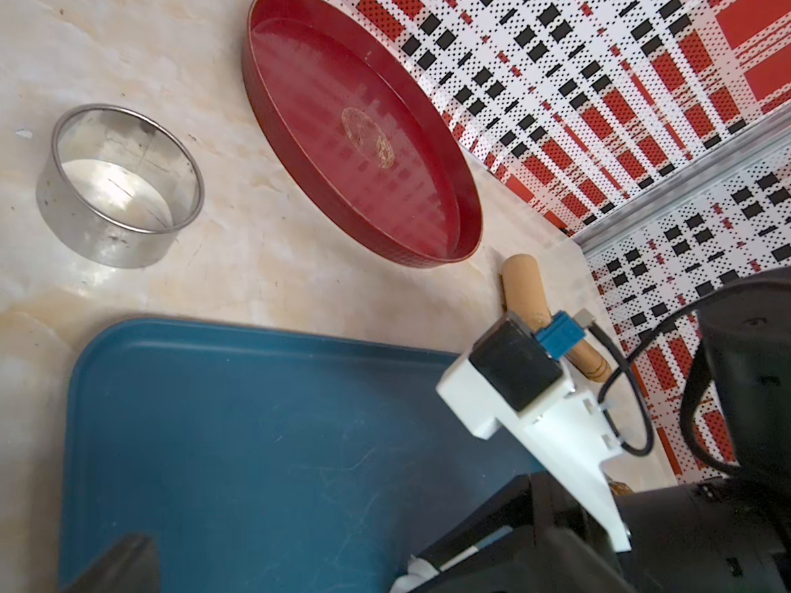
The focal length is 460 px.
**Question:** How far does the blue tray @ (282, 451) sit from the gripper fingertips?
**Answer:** approx. 14.3cm

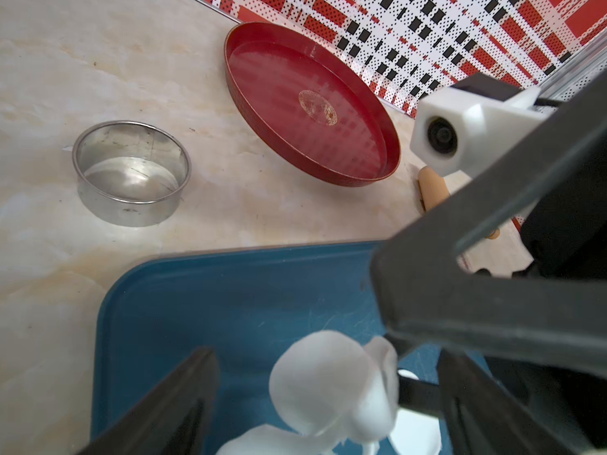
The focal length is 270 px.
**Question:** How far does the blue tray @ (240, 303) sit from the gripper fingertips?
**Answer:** approx. 13.5cm

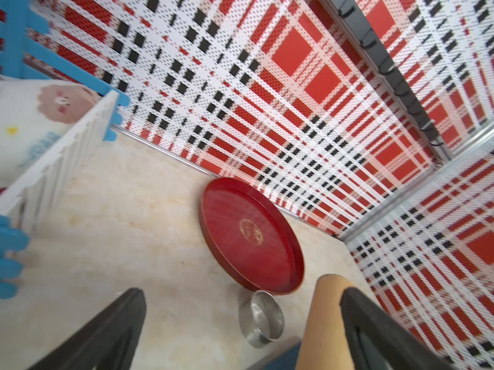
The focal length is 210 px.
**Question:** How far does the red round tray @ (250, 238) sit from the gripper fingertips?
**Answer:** approx. 40.1cm

